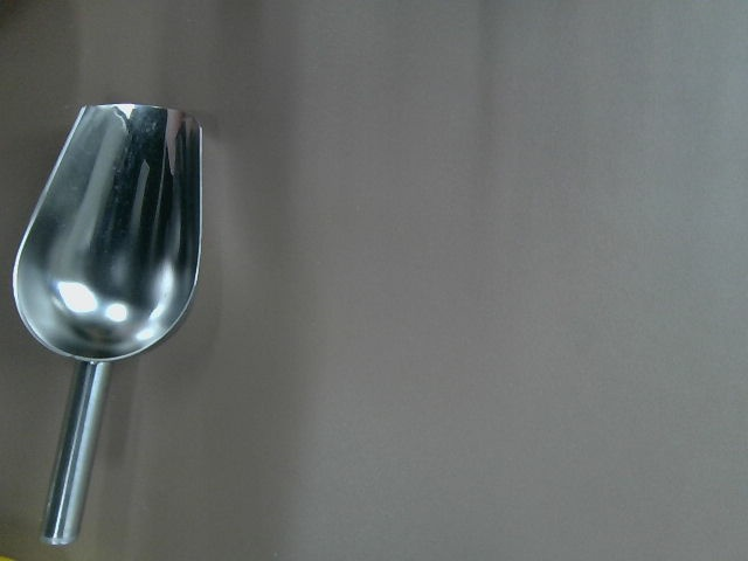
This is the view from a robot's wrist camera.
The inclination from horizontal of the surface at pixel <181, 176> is 28 deg.
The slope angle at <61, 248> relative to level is 15 deg.
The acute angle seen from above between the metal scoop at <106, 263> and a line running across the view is 90 deg.
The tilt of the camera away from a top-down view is 4 deg.
